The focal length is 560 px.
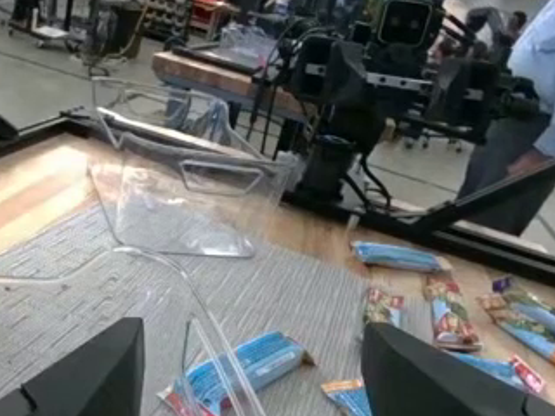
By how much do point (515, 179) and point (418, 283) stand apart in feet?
0.683

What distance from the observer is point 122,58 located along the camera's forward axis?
5274 mm

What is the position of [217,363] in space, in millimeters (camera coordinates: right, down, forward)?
(-44, 112, 396)

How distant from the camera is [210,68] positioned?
6.470 ft

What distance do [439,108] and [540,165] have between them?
0.251 meters

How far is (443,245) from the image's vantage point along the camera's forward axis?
2.589 ft

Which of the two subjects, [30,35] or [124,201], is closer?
[124,201]

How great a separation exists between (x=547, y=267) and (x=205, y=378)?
583 mm

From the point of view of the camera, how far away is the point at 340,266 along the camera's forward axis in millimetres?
638

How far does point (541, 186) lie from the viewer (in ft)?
2.455

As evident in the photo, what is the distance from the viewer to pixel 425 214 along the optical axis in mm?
791

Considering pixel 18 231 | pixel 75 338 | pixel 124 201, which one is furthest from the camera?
pixel 124 201

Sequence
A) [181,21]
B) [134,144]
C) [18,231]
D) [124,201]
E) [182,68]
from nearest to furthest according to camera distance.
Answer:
1. [18,231]
2. [124,201]
3. [134,144]
4. [182,68]
5. [181,21]

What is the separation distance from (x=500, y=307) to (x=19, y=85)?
4177 mm

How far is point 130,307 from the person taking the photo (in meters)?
0.438

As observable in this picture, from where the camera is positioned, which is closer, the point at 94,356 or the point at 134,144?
the point at 94,356

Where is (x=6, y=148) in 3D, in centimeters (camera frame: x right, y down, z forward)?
(-32.9, -7.3, 65.4)

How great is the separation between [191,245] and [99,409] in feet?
1.671

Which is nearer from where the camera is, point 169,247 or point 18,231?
point 18,231

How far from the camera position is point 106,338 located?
0.090 metres

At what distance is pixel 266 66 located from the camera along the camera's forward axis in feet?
6.379

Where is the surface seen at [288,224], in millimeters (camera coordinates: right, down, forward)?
(12, 22, 717)

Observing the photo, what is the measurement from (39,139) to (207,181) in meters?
0.235
